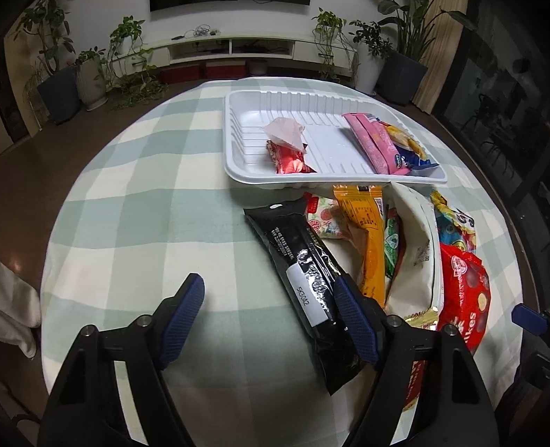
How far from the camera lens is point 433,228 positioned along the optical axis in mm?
133

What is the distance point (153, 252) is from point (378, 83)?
91.93 inches

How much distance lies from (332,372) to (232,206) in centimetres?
14.9

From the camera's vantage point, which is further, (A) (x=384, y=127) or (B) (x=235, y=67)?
(B) (x=235, y=67)

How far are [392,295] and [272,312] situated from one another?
0.089m

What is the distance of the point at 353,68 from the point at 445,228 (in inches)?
75.93

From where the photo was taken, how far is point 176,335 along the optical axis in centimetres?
7.4

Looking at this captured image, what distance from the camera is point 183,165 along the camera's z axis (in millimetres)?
201

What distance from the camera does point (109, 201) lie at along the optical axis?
0.166 meters

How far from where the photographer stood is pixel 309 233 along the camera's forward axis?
5.88 inches

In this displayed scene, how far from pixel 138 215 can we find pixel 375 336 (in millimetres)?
191

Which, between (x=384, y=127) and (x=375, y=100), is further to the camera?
(x=375, y=100)

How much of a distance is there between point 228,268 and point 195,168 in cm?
11.1

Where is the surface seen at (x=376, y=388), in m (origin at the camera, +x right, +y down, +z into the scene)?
(0.029, 0.047, 0.043)

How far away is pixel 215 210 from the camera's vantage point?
0.177 metres

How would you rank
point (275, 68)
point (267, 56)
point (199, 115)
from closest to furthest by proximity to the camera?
point (199, 115), point (267, 56), point (275, 68)

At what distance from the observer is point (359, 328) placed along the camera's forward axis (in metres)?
0.079

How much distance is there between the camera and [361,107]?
12.14 inches

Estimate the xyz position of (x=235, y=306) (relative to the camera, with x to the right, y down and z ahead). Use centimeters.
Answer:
(-2.6, 5.6, 13.7)

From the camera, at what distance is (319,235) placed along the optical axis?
17.1cm

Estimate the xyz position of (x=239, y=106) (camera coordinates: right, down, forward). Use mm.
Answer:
(-49, -165, 269)

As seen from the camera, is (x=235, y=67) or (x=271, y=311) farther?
(x=235, y=67)

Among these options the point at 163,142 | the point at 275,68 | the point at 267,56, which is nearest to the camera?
the point at 163,142
